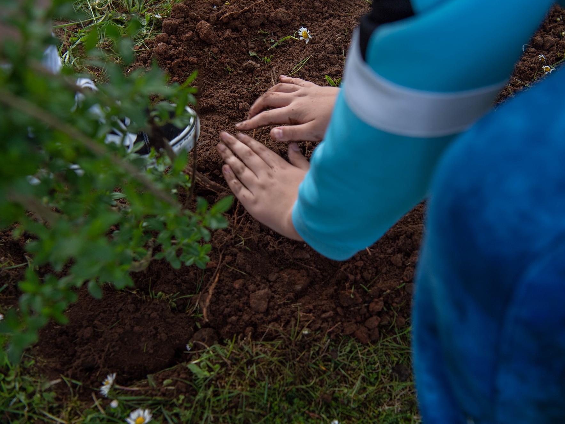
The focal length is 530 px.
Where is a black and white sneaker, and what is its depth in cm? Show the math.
Pixel: (167, 130)
Edge pixels: (104, 141), (199, 131)
Apparent span = √((199 − 104)² + (141 − 131)²) = 96 px
Actual span ≈ 13.0 cm
Depth = focal length × actual span / apparent span = 530 × 13.0 / 96 = 71.8 cm
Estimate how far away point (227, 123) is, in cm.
80.8
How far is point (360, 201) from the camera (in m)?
0.52
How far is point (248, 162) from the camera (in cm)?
74.3
